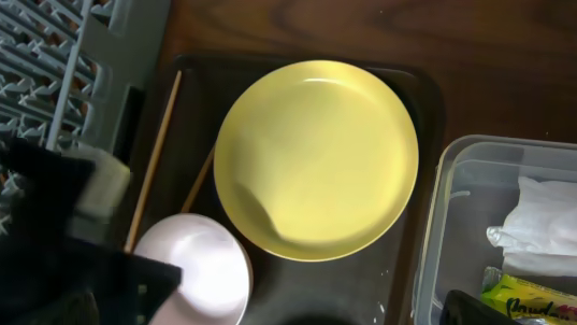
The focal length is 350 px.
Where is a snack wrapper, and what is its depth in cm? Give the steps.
Position in the image: (542, 296)
Endpoints: (543, 322), (554, 289)
Size in pixels = √((554 − 543)² + (322 − 289)²) = 35 px
Real size ≈ 2.5 cm
Distance = focal length × real size ÷ size in pixels = 350 × 2.5 ÷ 35 = 25.0 cm
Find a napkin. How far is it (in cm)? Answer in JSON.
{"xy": [552, 220], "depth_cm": 24.8}
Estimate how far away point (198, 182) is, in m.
0.36
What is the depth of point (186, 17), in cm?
40.1
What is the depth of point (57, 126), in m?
0.30
